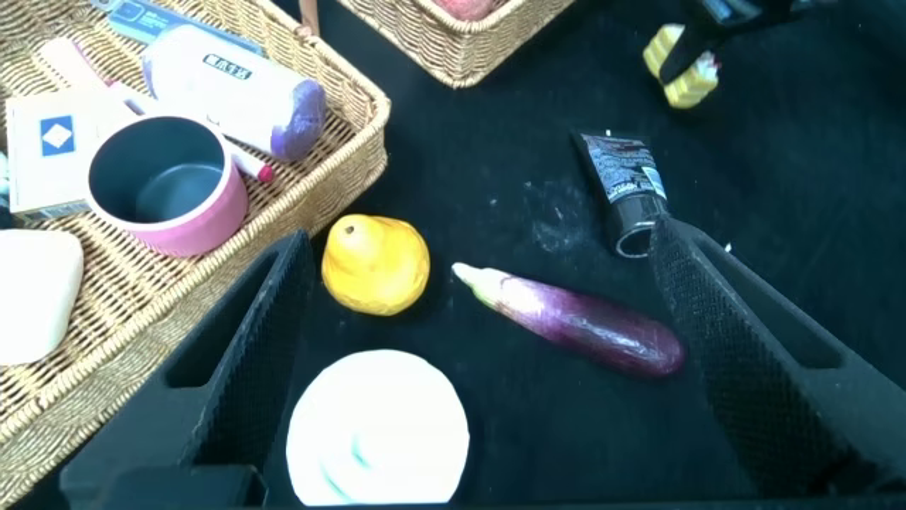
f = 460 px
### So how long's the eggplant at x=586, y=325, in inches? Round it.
7 inches

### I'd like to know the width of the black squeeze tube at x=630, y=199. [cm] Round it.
5 centimetres

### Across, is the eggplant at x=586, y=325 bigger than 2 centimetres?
Yes

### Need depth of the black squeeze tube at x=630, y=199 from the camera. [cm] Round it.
35 centimetres

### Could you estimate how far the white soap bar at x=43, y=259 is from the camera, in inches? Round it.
11 inches

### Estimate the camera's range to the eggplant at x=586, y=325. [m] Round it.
0.31 metres

